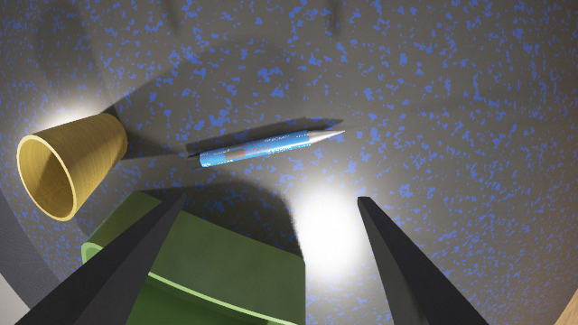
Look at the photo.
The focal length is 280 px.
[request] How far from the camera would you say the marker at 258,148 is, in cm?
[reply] 21.5 centimetres.
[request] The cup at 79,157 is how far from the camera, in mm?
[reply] 157 millimetres.
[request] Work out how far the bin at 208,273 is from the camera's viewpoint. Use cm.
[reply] 20.8 centimetres.
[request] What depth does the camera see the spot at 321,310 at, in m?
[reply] 0.316 metres.
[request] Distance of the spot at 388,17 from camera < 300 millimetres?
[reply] Yes.
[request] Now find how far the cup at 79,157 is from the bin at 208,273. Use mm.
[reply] 136 millimetres.
